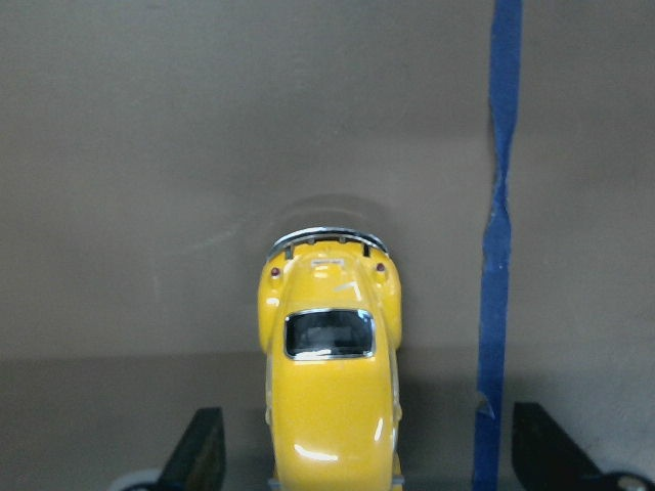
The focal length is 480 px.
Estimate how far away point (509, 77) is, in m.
0.157
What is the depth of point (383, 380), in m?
0.135
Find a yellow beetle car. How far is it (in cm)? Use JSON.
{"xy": [331, 329], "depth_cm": 13.8}
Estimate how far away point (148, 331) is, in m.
0.178
